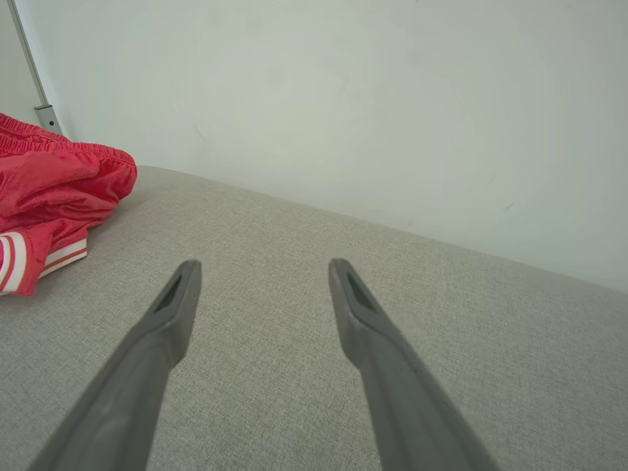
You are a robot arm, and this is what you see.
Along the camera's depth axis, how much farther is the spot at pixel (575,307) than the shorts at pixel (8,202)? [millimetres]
58
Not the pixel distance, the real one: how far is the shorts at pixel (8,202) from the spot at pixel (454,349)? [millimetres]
367
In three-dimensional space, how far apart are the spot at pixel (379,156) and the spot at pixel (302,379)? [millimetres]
380
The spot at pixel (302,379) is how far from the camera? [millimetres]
203
